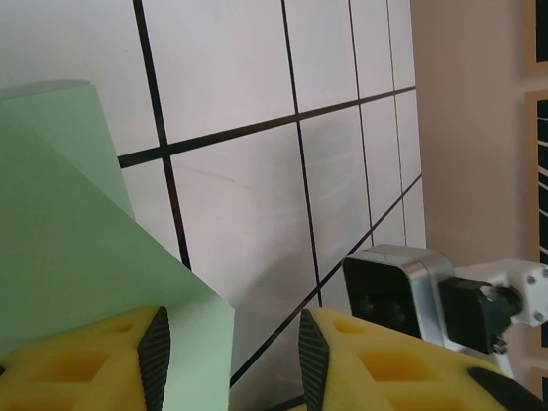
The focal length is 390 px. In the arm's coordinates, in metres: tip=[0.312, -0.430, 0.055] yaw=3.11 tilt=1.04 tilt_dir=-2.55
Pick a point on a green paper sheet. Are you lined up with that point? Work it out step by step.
Green paper sheet: pixel (29, 247)
Where the gripper would land if lowered straight down: (188, 315)
Error right in the picture: about -0.037 m
Error up in the picture: about 0.021 m
Picture right, in the arm's axes = (cos(yaw), sin(yaw)) = (cos(3.11), sin(3.11)) = (-1.000, 0.032)
Picture up, in the arm's axes = (-sin(yaw), cos(yaw)) = (-0.032, -1.000)
Move = error right * picture right + error up * picture up = -0.037 * (-1.000, 0.032) + 0.021 * (-0.032, -1.000) = (0.036, -0.022) m
Target = tip + move = (0.312, -0.430) + (0.036, -0.022) = (0.348, -0.452) m
Distance to move = sqrt(0.036^2 + (-0.022)^2) = 0.042 m
Lined up (within 0.02 m)? 0.042 >= 0.02, so no
